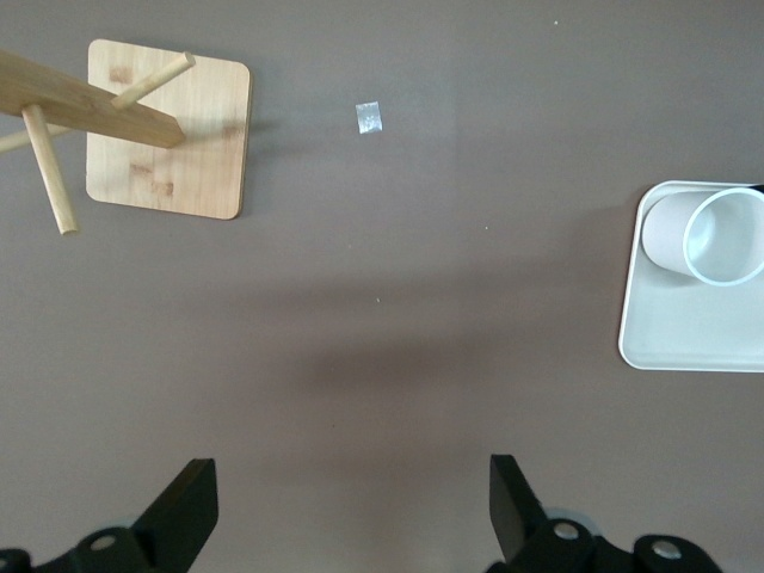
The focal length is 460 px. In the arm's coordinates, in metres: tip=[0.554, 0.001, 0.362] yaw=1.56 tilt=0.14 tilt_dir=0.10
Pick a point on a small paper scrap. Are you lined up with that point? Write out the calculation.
Small paper scrap: pixel (370, 122)
Where the gripper would land: (371, 274)
Error right in the picture: about 0.003 m
Error up in the picture: about 0.163 m
Picture right, in the arm's axes = (cos(yaw), sin(yaw)) = (cos(1.56), sin(1.56)) = (0.011, 1.000)
Picture up, in the arm's axes = (-sin(yaw), cos(yaw)) = (-1.000, 0.011)
Move = error right * picture right + error up * picture up = 0.003 * (0.011, 1.000) + 0.163 * (-1.000, 0.011) = (-0.163, 0.005) m
New position = tip + move = (0.554, 0.001) + (-0.163, 0.005) = (0.391, 0.006) m
Distance to move = sqrt((-0.163)^2 + 0.005^2) = 0.163 m
Lined up (within 0.02 m)? 0.163 >= 0.02, so no
